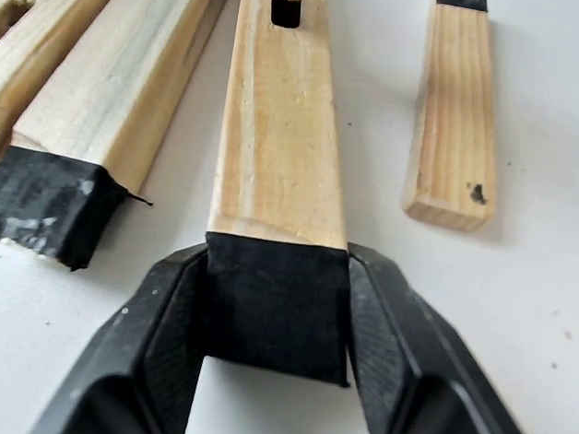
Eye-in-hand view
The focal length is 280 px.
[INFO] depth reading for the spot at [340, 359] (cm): 7.1
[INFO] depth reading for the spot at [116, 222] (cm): 10.1
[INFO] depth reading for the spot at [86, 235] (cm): 8.7
